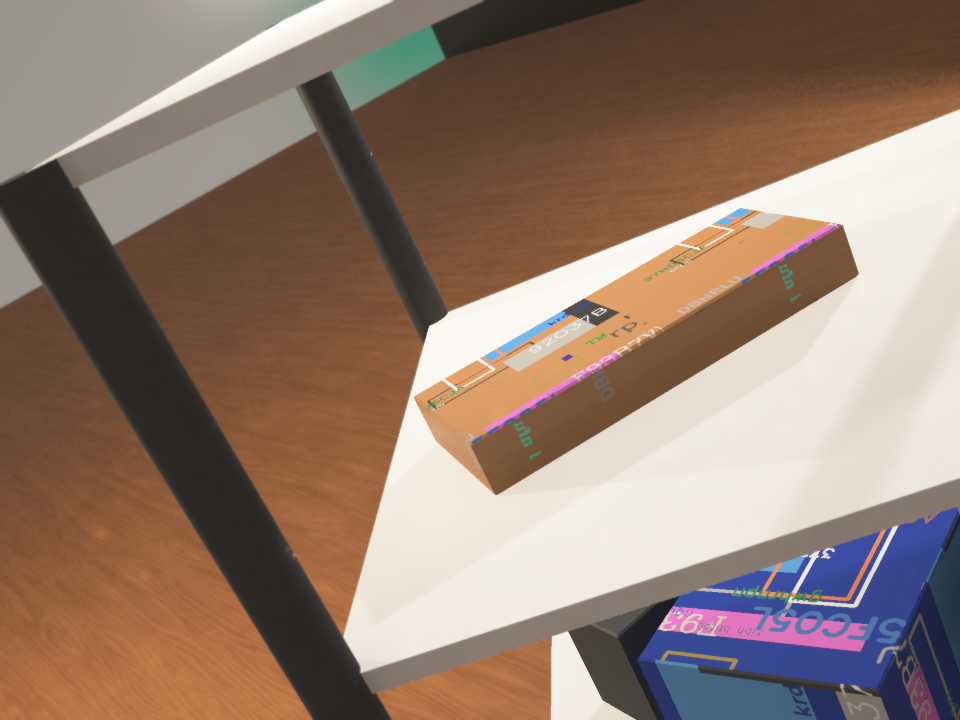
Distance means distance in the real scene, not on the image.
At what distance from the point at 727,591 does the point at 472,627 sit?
0.492ft

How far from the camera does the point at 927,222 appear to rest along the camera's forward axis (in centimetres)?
40.3

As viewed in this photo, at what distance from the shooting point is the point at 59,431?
8.272ft

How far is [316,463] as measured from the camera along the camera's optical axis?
171.7 cm

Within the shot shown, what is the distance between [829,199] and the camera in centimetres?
46.3

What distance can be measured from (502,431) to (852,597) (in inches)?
5.37

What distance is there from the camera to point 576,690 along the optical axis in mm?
501

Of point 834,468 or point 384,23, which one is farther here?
point 834,468

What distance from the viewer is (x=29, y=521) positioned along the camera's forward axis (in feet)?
6.739

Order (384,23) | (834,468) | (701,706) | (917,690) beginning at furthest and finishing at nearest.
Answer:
(701,706) → (917,690) → (834,468) → (384,23)

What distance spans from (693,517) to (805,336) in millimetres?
94

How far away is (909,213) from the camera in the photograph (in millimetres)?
416

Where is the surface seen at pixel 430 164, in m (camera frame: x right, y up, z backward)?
(-0.150, 0.592, -3.439)

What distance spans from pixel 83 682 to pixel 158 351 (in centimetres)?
128.3

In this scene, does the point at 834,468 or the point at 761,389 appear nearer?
the point at 834,468

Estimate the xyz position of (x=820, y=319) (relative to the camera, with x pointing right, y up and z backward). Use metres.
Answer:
(0.111, 0.013, -0.371)

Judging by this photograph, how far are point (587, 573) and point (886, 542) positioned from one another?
156 mm

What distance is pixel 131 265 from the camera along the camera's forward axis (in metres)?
4.170

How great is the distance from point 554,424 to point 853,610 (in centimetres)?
12.1

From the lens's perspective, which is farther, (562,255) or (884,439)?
(562,255)

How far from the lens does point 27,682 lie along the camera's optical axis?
4.840 feet

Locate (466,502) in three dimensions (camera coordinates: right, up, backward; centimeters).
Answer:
(-0.4, -4.6, -36.3)

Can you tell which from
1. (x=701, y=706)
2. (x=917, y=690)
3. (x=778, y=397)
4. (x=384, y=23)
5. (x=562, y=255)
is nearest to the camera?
(x=384, y=23)
